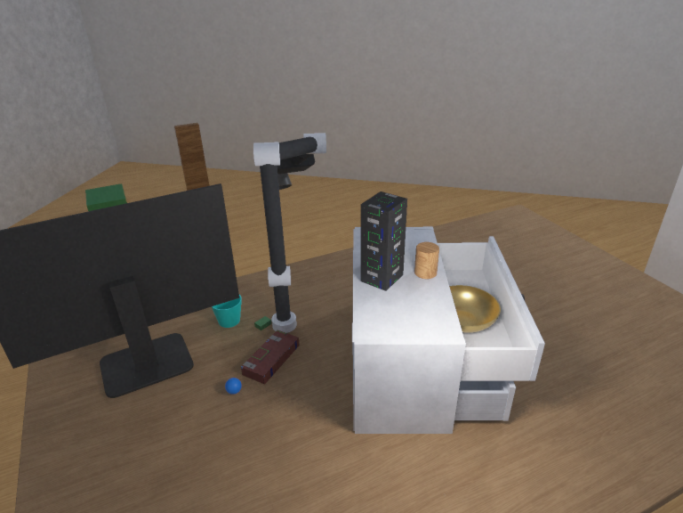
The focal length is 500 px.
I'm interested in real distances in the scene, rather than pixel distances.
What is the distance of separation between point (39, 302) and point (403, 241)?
2.725 feet

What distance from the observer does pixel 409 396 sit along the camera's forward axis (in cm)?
106.6

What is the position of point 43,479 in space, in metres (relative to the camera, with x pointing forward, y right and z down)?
(1.050, -0.628, 0.469)

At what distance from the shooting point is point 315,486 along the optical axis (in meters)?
1.02

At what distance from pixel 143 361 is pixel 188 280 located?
24.3 centimetres

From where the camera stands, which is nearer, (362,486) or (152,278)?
(362,486)

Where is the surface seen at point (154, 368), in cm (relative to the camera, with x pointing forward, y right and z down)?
(131.1, -49.2, 29.4)

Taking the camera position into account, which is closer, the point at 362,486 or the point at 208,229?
the point at 362,486

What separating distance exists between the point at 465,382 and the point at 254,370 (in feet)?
1.74

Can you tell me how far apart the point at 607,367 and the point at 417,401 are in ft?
1.90

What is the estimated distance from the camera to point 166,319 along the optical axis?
51.15 inches

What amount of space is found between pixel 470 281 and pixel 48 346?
1079 millimetres

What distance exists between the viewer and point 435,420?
1.10 meters

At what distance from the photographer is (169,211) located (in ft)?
3.84

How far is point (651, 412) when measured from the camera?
1164 millimetres

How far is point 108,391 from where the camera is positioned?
1.25 m

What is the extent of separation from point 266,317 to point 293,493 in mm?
568

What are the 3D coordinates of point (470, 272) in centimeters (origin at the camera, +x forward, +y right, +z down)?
(142.3, 37.0, 4.7)

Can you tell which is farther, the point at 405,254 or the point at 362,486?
the point at 405,254

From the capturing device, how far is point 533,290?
1589 mm

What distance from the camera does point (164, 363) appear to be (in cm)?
132.5
